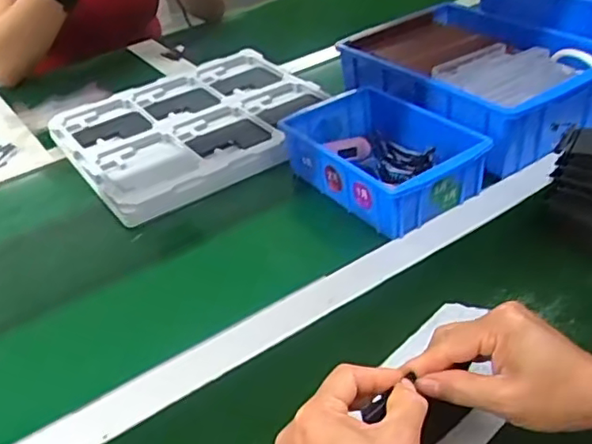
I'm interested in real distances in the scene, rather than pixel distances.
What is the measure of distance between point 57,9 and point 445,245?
761 mm

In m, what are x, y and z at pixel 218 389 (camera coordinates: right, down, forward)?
(-0.060, 0.129, 0.484)

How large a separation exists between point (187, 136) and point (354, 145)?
230mm

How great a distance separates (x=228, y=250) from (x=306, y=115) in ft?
0.643

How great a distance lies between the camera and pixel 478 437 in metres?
0.412

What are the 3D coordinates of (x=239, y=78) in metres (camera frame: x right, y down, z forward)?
(-0.087, -0.222, 0.986)

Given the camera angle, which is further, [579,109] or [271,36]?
[271,36]

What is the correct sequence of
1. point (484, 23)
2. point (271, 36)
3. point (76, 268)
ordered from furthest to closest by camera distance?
point (271, 36)
point (484, 23)
point (76, 268)

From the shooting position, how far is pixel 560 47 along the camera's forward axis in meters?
0.776

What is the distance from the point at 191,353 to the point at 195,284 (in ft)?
0.523

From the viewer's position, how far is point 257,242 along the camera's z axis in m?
0.687

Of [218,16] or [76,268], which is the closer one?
[76,268]

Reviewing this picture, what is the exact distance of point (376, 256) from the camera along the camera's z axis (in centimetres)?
60.0

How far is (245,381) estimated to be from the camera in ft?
1.606

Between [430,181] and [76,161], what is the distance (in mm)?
453

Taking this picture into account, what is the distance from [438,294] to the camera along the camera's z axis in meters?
0.547

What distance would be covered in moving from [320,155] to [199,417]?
1.041 feet

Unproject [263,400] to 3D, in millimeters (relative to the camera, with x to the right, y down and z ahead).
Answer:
(-25, 137, 481)

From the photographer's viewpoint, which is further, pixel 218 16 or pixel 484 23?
pixel 218 16

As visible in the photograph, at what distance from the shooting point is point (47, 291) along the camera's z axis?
0.639 m

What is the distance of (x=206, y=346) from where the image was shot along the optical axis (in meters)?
0.518

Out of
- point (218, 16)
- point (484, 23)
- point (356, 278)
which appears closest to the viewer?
point (356, 278)

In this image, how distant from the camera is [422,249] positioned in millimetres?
603
